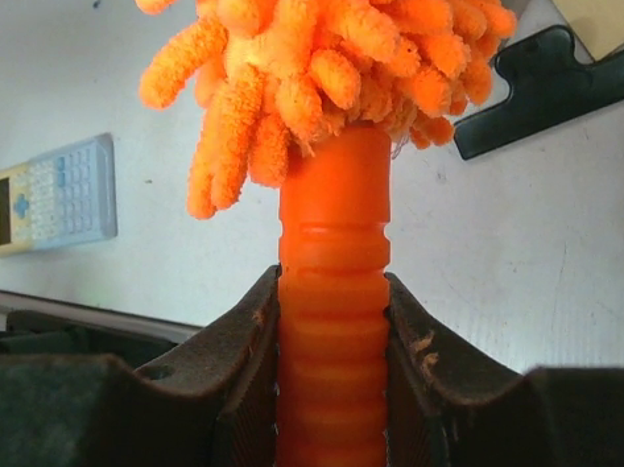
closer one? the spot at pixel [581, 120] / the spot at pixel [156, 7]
Between the spot at pixel [581, 120] and the spot at pixel [156, 7], the one closer to the camera is the spot at pixel [156, 7].

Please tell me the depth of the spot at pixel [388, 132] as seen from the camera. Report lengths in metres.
The photo places the spot at pixel [388, 132] at a depth of 0.111 m.

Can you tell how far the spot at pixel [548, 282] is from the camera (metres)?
The spot at pixel [548, 282] has a depth from the camera of 0.247 m.

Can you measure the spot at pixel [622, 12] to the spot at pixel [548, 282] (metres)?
The Euclidean distance from the spot at pixel [622, 12] to the spot at pixel [548, 282] measures 0.131 m.

